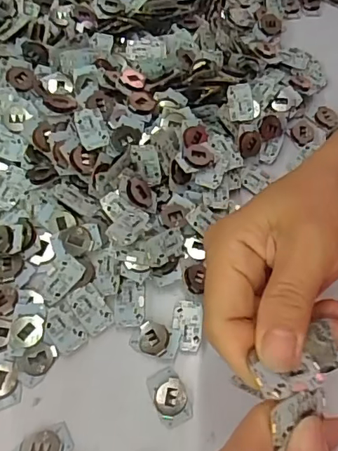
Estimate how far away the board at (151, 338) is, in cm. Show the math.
Opposite edges: (129, 342), (178, 342)
Physical size ~ 3.0 cm
Apparent size = 178 - 129 = 49 px
Focal length ~ 480 px
Distance = focal length * physical size / apparent size = 480 * 3.0 / 49 = 29.4 cm
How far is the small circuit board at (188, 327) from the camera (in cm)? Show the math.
Opposite edges: (187, 300), (186, 353)
Physical size ~ 3.2 cm
Apparent size = sqrt((187 - 186)**2 + (353 - 300)**2) = 53 px
Distance = focal length * physical size / apparent size = 480 * 3.2 / 53 = 29.0 cm
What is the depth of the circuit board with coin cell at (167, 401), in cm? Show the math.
Opposite edges: (158, 371), (182, 422)
Physical size ~ 3.2 cm
Apparent size = sqrt((182 - 158)**2 + (422 - 371)**2) = 56 px
Distance = focal length * physical size / apparent size = 480 * 3.2 / 56 = 27.4 cm
